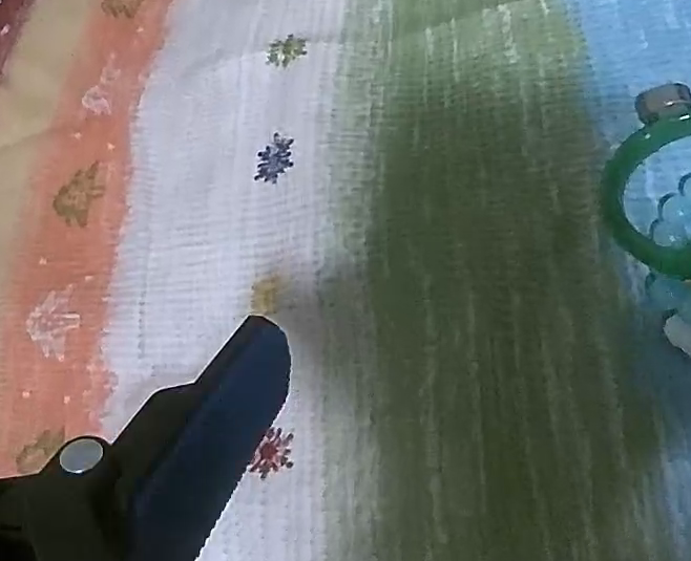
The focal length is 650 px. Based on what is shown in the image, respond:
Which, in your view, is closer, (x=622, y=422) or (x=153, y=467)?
(x=153, y=467)

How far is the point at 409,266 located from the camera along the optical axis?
22.9 cm

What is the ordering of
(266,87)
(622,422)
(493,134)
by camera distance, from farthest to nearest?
(266,87), (493,134), (622,422)

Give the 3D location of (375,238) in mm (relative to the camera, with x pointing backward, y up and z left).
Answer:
(-239, 15, -11)

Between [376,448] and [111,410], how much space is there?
124 mm

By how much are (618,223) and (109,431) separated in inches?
8.73

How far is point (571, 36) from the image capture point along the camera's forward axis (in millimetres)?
236

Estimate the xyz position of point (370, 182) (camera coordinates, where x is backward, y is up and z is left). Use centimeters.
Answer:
(-24.7, 3.7, -0.9)

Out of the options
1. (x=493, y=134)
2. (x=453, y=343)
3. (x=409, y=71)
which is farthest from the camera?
(x=409, y=71)

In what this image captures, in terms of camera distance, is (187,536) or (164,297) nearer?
(187,536)

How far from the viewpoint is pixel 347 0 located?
0.957 feet

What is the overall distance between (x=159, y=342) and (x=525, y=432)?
0.153m

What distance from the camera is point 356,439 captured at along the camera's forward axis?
0.215 m

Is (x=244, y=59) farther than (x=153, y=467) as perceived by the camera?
Yes

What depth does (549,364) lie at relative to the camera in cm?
19.7

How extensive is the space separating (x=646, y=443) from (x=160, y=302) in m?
0.197

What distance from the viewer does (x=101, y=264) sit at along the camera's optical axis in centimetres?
29.7

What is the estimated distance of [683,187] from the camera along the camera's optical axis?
19.8 centimetres

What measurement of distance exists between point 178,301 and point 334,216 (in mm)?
79

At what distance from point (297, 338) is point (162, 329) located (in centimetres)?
6.7

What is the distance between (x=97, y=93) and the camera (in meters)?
0.347

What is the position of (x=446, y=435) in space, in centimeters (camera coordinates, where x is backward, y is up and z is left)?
(-20.3, -5.0, -3.0)

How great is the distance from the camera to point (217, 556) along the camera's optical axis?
222 millimetres
